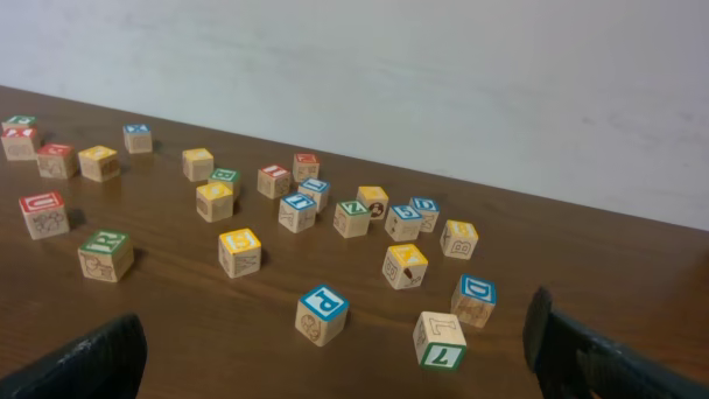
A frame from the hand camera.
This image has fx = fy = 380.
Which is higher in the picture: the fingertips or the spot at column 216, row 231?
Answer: In the picture, the spot at column 216, row 231 appears higher than the fingertips.
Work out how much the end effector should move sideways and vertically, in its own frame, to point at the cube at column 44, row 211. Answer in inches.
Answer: To center the cube at column 44, row 211 on the tool axis, the gripper moves 10.4 inches to the left and 2.9 inches down.
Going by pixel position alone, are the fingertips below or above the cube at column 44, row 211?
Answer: The fingertips appear below the cube at column 44, row 211 in the frame.
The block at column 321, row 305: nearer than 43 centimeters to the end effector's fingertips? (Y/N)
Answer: Y
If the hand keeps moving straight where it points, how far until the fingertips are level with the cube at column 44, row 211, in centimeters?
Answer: 23.5 centimeters along the approach axis.
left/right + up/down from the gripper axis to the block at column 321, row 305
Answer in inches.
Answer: Go 0.4 inches to the left and 4.7 inches down.
